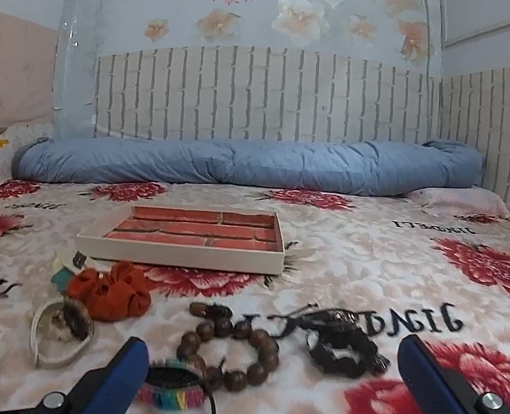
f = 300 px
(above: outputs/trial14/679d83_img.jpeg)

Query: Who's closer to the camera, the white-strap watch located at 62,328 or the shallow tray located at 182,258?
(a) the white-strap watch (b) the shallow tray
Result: a
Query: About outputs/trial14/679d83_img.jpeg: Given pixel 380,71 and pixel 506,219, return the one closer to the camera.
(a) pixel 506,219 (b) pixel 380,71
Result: a
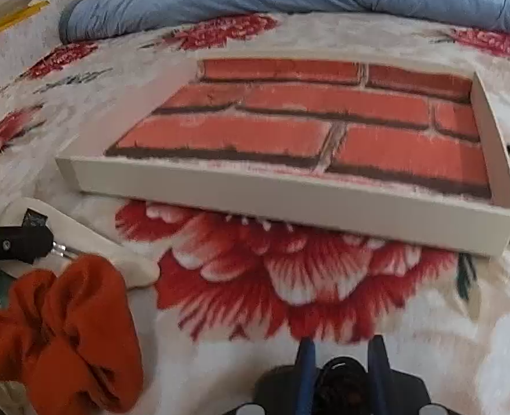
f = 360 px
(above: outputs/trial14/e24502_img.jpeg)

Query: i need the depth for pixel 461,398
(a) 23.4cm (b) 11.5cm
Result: b
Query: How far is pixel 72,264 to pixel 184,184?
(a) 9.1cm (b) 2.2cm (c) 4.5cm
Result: a
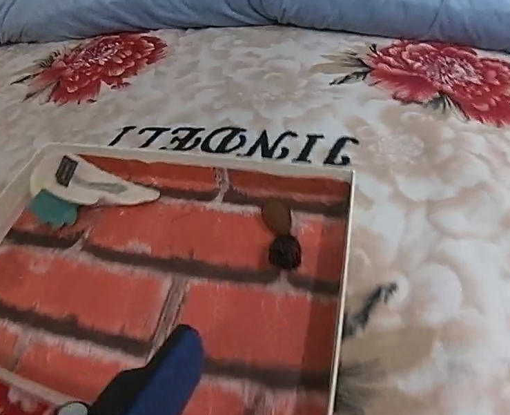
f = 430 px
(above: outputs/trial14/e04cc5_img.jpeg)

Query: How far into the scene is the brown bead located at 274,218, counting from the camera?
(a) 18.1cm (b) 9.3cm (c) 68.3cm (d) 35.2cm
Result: d
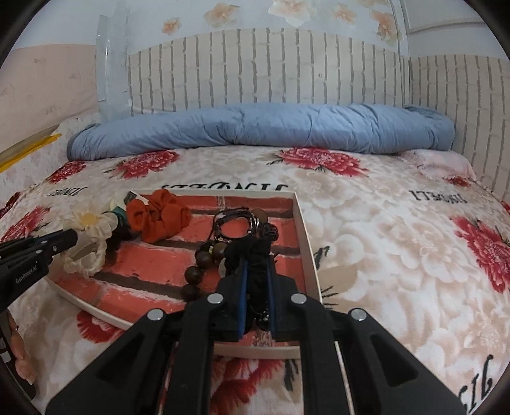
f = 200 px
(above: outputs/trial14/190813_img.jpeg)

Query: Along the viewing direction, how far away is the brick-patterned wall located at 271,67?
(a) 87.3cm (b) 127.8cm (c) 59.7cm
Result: a
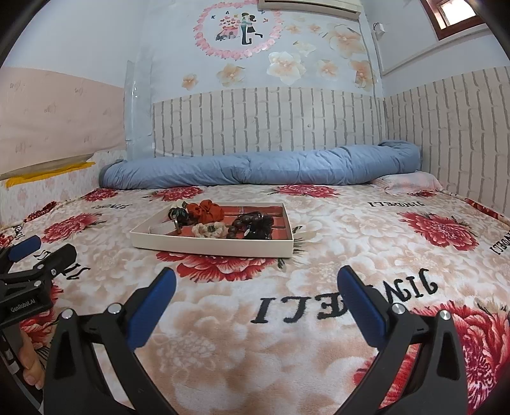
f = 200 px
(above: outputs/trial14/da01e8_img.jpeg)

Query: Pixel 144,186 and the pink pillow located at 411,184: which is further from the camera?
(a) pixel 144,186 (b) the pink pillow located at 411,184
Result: a
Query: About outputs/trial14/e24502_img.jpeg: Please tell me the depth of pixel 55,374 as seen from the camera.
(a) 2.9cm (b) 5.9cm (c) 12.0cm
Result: c
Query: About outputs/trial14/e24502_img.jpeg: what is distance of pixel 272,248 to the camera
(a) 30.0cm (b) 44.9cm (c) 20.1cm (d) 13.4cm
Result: c
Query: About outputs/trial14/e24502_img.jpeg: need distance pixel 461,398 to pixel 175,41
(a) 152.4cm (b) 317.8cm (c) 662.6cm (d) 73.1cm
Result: d
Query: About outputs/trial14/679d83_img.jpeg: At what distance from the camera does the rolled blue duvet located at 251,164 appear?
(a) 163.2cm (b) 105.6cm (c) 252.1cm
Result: b
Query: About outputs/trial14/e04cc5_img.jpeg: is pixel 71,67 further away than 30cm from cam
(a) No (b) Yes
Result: b
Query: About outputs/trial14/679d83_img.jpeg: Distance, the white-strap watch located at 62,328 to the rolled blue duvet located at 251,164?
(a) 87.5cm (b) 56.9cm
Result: a
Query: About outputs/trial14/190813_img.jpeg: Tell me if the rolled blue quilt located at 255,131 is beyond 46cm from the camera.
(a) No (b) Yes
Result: b
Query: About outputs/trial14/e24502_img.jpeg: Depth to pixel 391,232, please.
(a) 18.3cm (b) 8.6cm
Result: a
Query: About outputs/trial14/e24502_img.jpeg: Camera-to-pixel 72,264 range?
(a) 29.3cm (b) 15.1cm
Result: b
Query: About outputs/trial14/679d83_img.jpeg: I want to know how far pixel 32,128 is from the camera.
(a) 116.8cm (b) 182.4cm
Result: a
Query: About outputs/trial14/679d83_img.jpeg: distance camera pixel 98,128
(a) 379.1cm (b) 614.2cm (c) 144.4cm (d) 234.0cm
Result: c
